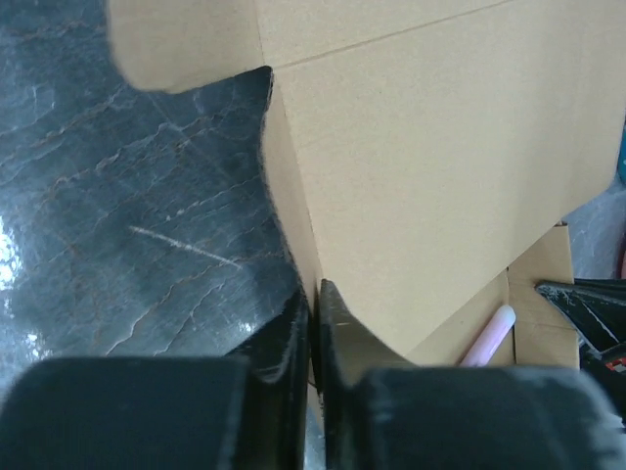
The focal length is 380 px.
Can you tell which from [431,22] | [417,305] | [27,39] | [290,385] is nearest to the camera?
[290,385]

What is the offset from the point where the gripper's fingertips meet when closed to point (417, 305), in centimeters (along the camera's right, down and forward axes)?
(6.1, 2.3, 8.0)

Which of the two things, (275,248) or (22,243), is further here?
(275,248)

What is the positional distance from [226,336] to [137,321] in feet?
0.178

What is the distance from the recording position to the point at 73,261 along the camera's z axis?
0.186 metres

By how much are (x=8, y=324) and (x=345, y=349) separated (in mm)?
179

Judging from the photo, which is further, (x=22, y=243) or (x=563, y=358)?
(x=563, y=358)

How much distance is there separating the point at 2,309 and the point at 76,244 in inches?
1.65

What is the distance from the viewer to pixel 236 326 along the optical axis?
242 mm

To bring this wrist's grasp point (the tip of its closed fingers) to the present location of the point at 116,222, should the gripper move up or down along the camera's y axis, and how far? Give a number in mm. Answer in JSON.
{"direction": "up", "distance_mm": 25}

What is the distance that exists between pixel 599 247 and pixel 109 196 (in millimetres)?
611

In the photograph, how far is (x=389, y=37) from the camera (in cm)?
19.0

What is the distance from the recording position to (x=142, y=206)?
199mm

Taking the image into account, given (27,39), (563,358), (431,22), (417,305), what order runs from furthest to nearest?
(563,358)
(417,305)
(431,22)
(27,39)

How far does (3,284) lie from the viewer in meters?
0.172

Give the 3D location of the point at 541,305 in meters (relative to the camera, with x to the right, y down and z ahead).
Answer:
(0.224, 0.070, 0.381)

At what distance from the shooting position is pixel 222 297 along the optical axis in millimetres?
233

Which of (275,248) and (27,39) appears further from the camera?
(275,248)

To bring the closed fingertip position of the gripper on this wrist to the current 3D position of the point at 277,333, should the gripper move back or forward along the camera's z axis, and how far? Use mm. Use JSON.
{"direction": "back", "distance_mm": 59}

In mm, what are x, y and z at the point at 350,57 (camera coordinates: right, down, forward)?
(15, -85, 181)

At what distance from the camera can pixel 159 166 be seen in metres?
0.200

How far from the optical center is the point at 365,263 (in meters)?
0.192

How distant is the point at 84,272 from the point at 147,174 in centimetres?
5.8

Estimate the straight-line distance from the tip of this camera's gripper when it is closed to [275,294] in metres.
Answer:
0.109

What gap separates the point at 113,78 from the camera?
0.181 metres

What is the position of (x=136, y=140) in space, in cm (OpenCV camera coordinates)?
(-9.2, -4.8, 19.2)
